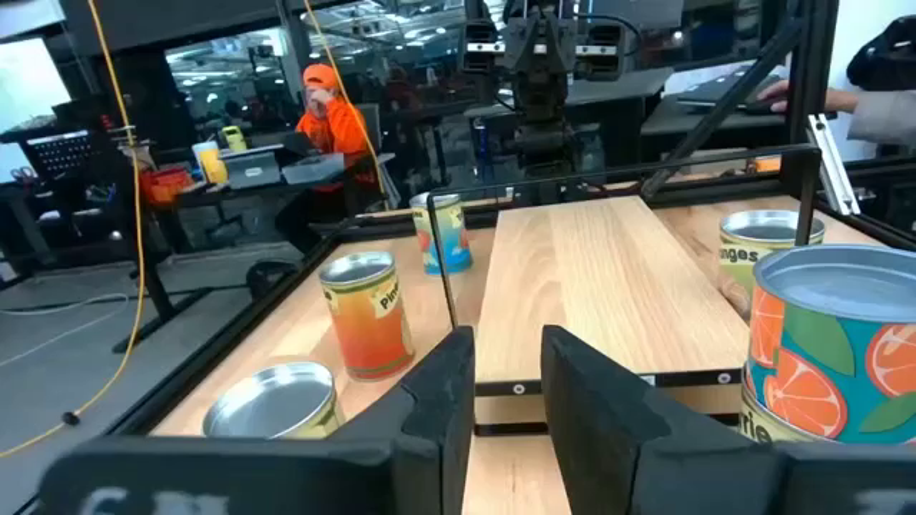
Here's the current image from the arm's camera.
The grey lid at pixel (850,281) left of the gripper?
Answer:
no
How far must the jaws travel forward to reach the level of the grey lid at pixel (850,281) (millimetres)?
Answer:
71 mm
